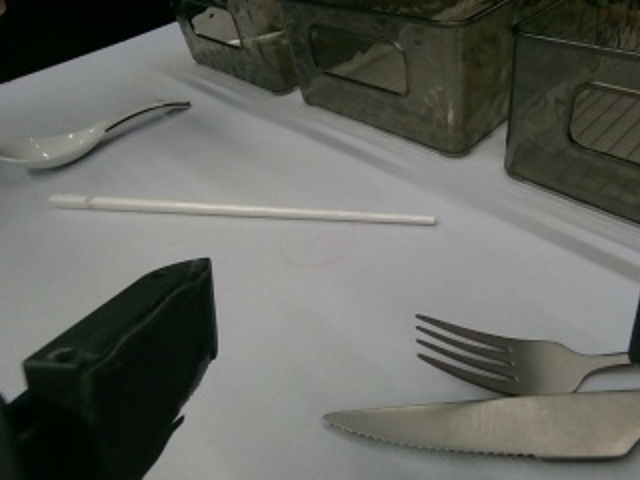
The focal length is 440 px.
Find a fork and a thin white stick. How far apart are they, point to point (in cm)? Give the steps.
Fork: at (535, 367), depth ~ 15.7 cm
Thin white stick: at (79, 203), depth ~ 27.7 cm
Offset in the image plane ~ 25.9 cm
Depth offset = 27.7 - 15.7 = 12.0 cm
Straight-line distance = sqrt(offset in the image plane**2 + depth offset**2) = sqrt(25.9**2 + 12.0**2) = 28.5 cm
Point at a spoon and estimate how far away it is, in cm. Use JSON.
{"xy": [37, 153], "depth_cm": 31.6}
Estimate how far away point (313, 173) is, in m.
0.266
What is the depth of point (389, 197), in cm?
23.9
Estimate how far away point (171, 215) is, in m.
0.258
